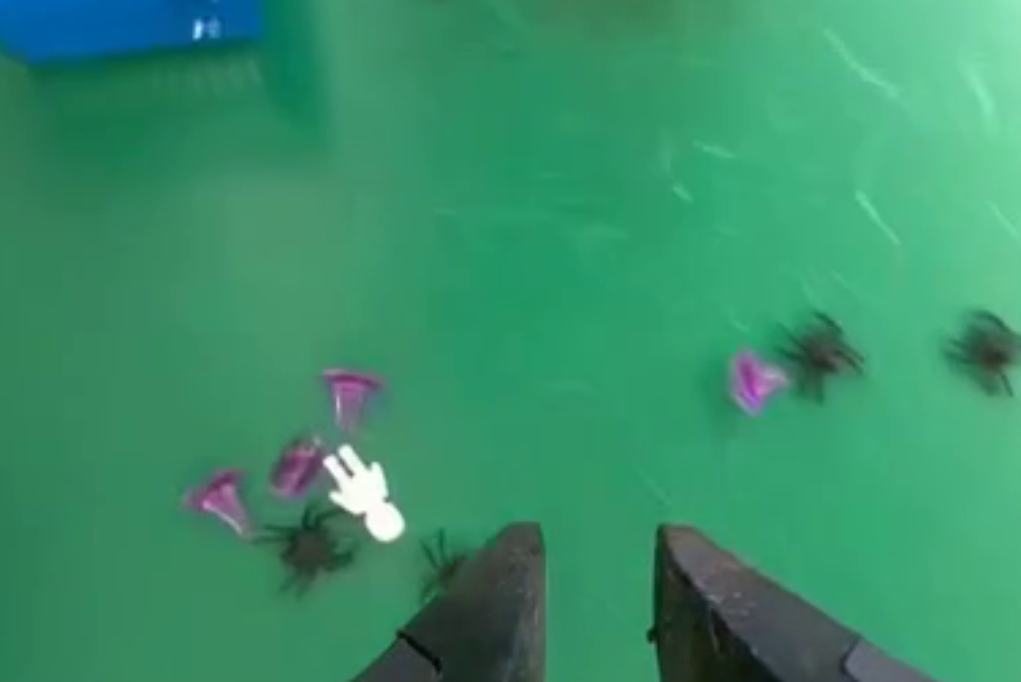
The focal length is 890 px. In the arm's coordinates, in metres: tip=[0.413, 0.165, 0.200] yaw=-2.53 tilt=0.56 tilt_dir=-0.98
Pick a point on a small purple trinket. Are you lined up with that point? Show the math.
Small purple trinket: pixel (761, 379)
Where the gripper would land: (556, 597)
Error right in the image ≈ 0.076 m
Error up in the image ≈ 0.079 m
Image right, in the arm's axes = (cos(yaw), sin(yaw)) = (cos(-2.53), sin(-2.53)) = (-0.819, -0.574)
Image up, in the arm's axes = (-sin(yaw), cos(yaw)) = (0.574, -0.819)
Move = error right × image right + error up × image up = 0.076 × (-0.819, -0.574) + 0.079 × (0.574, -0.819) = (-0.017, -0.108) m
New position = tip + move = (0.413, 0.165) + (-0.017, -0.108) = (0.396, 0.057) m
Length of the move = √((-0.017)² + (-0.108)²) = 0.109 m
Lined up (within 0.02 m)? 0.109 ≥ 0.02, so no
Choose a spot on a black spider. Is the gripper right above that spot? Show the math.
Black spider: pixel (989, 349)
Where the gripper would land: (556, 597)
Error right in the image ≈ 0.166 m
Error up in the image ≈ 0.095 m
Image right, in the arm's axes = (cos(yaw), sin(yaw)) = (cos(-2.53), sin(-2.53)) = (-0.819, -0.574)
Image up, in the arm's axes = (-sin(yaw), cos(yaw)) = (0.574, -0.819)
Move = error right × image right + error up × image up = 0.166 × (-0.819, -0.574) + 0.095 × (0.574, -0.819) = (-0.081, -0.173) m
New position = tip + move = (0.413, 0.165) + (-0.081, -0.173) = (0.332, -0.008) m
Length of the move = √((-0.081)² + (-0.173)²) = 0.191 m
Lined up (within 0.02 m)? 0.191 ≥ 0.02, so no
